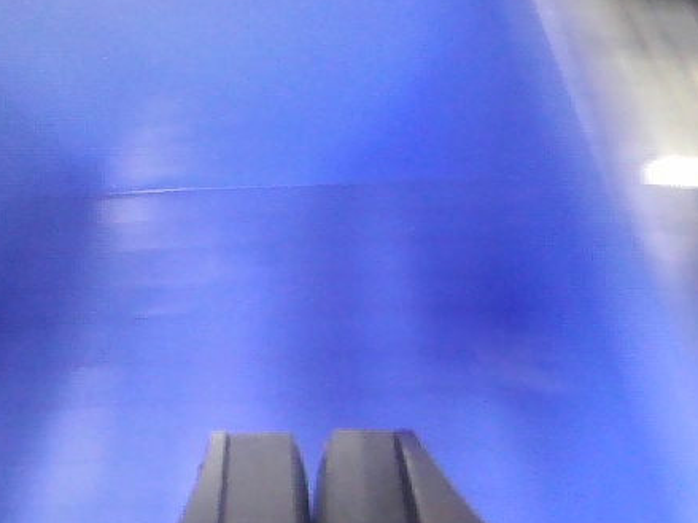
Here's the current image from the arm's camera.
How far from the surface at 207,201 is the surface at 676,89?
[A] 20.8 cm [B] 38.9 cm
B
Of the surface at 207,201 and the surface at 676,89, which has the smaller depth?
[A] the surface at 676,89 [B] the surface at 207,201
B
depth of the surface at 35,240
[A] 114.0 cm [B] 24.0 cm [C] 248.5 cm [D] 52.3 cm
D
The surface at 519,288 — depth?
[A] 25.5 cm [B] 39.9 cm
B
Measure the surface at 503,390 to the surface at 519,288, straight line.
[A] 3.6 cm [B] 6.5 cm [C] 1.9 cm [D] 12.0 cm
B
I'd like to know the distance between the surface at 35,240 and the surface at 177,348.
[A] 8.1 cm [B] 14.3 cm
B
